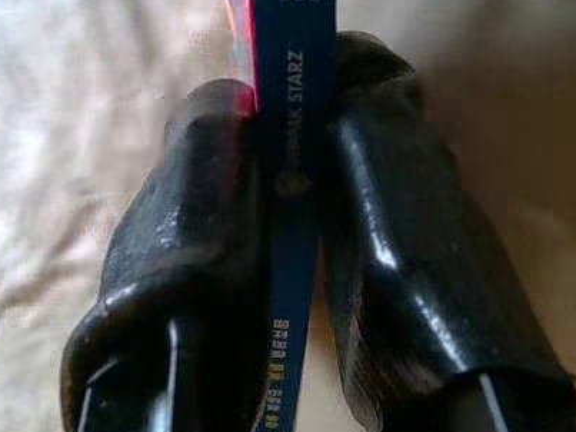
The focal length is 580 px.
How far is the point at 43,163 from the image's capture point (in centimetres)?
40.4

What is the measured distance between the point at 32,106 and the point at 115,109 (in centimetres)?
11.6

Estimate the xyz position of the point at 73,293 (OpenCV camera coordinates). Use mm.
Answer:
(-147, 53, 392)

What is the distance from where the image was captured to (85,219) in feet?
1.215

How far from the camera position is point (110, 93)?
0.333 metres

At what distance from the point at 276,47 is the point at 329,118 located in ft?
0.038

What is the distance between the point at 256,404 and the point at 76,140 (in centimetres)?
32.9

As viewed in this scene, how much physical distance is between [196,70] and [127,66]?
62mm

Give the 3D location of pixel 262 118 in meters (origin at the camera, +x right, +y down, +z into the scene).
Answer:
(-0.004, -0.013, 0.075)

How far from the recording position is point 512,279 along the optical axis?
71mm

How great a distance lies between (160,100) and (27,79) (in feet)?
0.549

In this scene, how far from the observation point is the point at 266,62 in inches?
2.76

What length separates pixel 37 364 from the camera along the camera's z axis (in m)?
0.439

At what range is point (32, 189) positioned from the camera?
421 millimetres

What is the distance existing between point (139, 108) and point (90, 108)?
0.177 feet

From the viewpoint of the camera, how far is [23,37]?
406mm

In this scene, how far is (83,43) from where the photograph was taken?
349 mm

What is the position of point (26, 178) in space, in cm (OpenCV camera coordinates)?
(-19.8, -2.9, 42.5)
